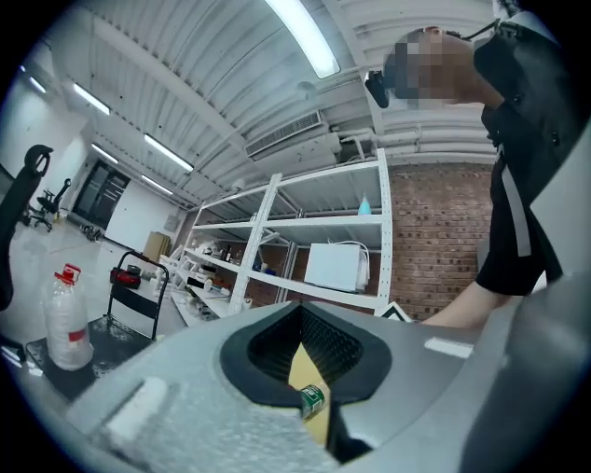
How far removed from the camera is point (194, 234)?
7.639 feet

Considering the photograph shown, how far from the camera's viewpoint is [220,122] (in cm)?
158.9

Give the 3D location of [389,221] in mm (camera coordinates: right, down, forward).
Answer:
(489, -77, 652)

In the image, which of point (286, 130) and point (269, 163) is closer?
point (286, 130)

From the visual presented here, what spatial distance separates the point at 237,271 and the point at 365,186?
51.59 inches

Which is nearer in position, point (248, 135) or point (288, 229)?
point (288, 229)

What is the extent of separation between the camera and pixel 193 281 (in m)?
1.553

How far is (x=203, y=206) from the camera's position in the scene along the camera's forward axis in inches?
95.35

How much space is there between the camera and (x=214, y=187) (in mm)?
3686

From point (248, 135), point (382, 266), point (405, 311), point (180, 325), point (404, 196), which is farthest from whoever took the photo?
point (248, 135)

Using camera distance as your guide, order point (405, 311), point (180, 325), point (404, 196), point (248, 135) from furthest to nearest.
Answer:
point (248, 135) > point (180, 325) > point (404, 196) > point (405, 311)

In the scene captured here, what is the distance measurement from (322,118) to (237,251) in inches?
89.71

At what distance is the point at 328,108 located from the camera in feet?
4.289

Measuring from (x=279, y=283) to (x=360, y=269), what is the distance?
0.497 meters

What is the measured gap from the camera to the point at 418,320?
2.774 feet

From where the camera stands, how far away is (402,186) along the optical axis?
1296mm

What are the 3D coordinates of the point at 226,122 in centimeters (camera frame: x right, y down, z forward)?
(-104.2, -171.1, 165.0)

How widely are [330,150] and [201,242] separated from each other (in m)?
2.592

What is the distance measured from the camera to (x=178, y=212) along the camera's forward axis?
16.410ft

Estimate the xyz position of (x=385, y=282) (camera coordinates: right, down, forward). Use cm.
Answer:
(40.8, 21.0, 56.1)

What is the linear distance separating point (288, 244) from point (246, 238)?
0.673 m

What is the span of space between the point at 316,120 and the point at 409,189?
127.5cm

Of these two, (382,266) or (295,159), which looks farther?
(295,159)
